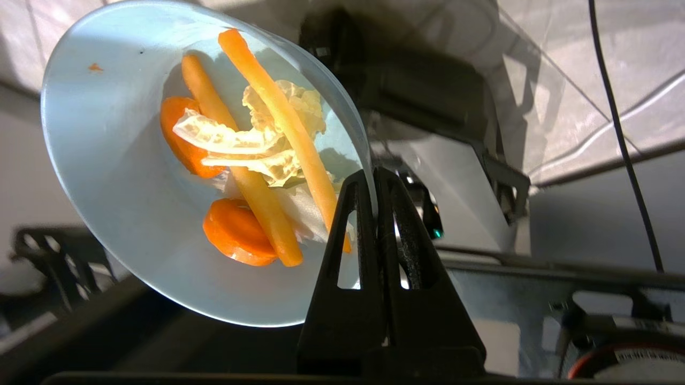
Compared with pixel (572, 290), is pixel (668, 152) farther from the camera? Yes
How far does the camera sit from the white sticker at (639, 356)? In cm, please. Digits only. 34.4
How far does the camera sit from pixel (415, 27)? In cm, please. Digits only. 59.4
I wonder if pixel (647, 284) is further away from the camera than pixel (468, 214). No
Could you estimate how far pixel (509, 60) is from the camera? In cm, please. Digits only. 61.3
Determine whether pixel (389, 151) is located at a distance greater than 30 cm from the camera. Yes
